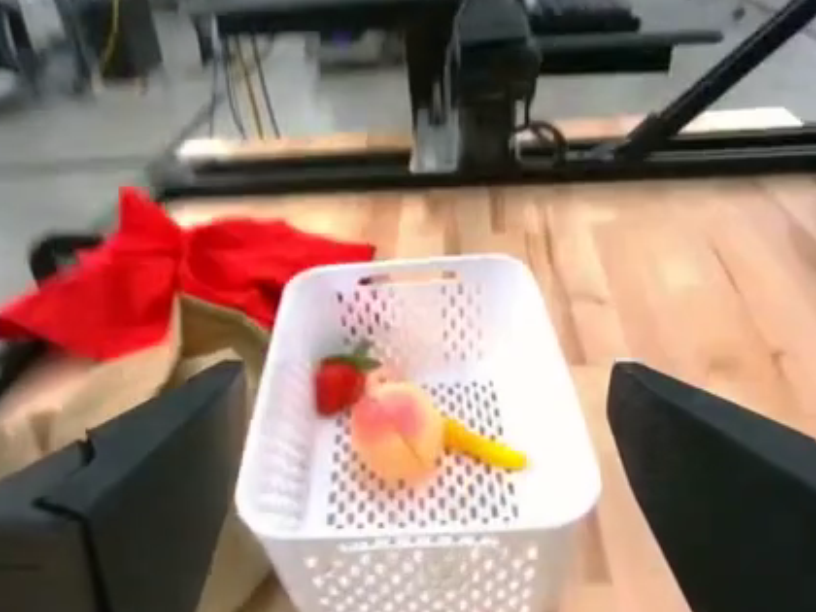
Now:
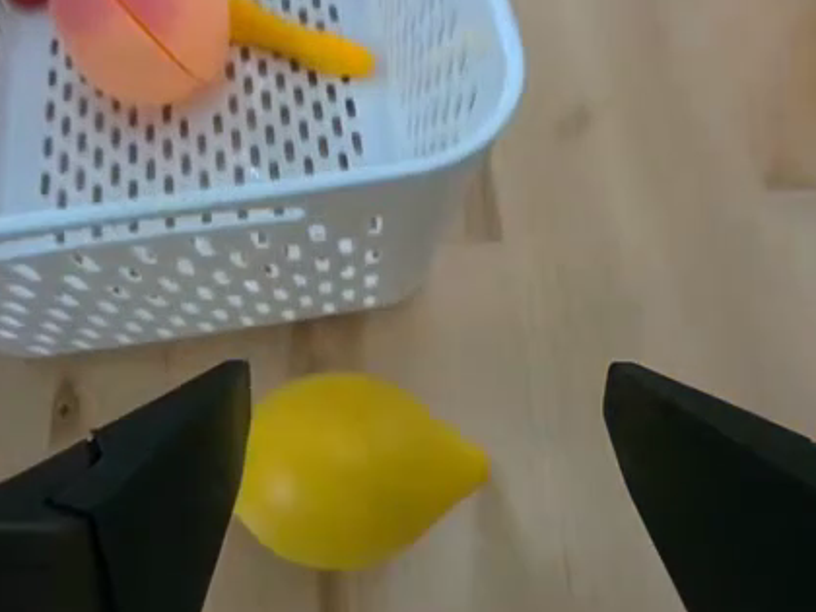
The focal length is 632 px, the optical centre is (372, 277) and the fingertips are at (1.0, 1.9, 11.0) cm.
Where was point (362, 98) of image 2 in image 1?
[518, 482]
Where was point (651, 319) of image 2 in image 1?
out of view
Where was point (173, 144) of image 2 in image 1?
[405, 503]
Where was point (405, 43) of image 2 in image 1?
[545, 453]
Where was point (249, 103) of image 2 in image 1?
[450, 481]
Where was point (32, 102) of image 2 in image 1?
[325, 469]
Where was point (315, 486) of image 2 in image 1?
out of view
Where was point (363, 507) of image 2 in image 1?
out of view
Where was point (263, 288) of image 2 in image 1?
[468, 589]
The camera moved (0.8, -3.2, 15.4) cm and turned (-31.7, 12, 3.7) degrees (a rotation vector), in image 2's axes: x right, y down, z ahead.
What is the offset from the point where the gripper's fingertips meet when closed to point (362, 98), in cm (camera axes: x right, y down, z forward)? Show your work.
Same point in image 1: (518, 482)
Lens distortion: small
With the camera's turn undone = (518, 482) rotated by (31.7, -12, -3.7) degrees = (380, 116)
Shift in x = 380 - 362 = 18 px
Pixels from centre = 380 - 372 = 8 px
Depth = (focal length × move right - pixels from centre × move ahead) / shift = (632 × 0.8 - 8 × 15.4) / 18 = (505.6 - 123.2) / 18 = 382.4 / 18 = 21.2 cm
Right of the camera = (x - centre x) × depth / focal length = (362 - 372) × 21.2 / 632 = -0.3 cm
Down from the camera = (y - centre y) × depth / focal length = (98 - 277) × 21.2 / 632 = -6.0 cm
From the fingertips = (right, down, depth) - fingertips = (-0.3, -6.0, 21.2) - (1.0, 1.9, 11.0) = (-1.3, -7.9, 10.2) cm
Would the fingertips close on that exact spot? no
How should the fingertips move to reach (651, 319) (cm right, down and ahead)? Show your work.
Same point in image 1: out of view, so can't triangulate
Estimated depth ≈ 19.1 cm
Right of the camera = (x - centre x) × depth / focal length = (651 - 372) × 19.1 / 632 = 8.4 cm
Down from the camera = (y - centre y) × depth / focal length = (319 - 277) × 19.1 / 632 = 1.3 cm
From the fingertips = (right, down, depth) - fingertips = (8.4, 1.3, 19.1) - (1.0, 1.9, 11.0) = (7.4, -0.6, 8.1) cm
Would the fingertips close on that exact spot? no
